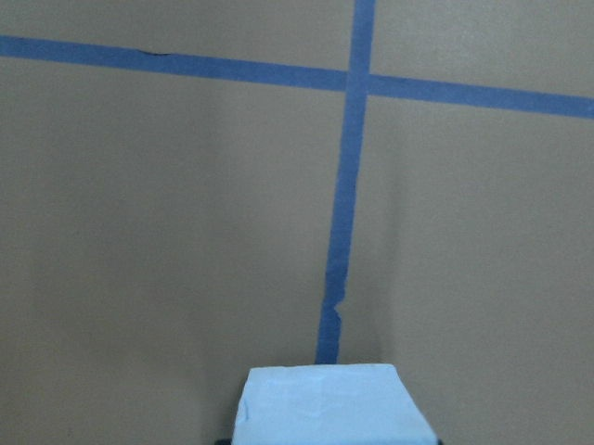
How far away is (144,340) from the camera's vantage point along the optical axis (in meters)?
0.194

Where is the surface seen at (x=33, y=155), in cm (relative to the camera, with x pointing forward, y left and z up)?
(19.7, 12.1, 3.2)

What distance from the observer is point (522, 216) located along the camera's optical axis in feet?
0.650

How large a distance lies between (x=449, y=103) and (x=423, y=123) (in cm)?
1.6

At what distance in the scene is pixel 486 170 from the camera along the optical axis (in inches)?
7.86

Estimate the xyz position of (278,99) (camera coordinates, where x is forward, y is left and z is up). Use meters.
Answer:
(0.201, 0.008, 0.058)

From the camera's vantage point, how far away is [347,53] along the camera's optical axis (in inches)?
8.00

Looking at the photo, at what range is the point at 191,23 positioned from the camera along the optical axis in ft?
0.668

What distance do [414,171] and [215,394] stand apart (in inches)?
5.34

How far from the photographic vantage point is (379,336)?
0.195m

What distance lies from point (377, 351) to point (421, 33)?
0.150 meters

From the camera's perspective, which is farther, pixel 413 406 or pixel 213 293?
pixel 213 293

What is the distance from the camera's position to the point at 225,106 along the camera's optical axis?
7.88 inches

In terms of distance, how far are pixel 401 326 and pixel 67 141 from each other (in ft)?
0.574

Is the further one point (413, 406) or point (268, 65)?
point (268, 65)

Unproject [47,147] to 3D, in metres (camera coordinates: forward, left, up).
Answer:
(0.198, 0.115, 0.035)

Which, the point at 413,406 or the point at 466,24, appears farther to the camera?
the point at 466,24

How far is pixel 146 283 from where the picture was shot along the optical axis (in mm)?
194

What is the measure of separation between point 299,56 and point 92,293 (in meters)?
0.145

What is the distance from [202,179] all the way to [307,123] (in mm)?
55

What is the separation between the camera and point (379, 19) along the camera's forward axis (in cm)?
20.5
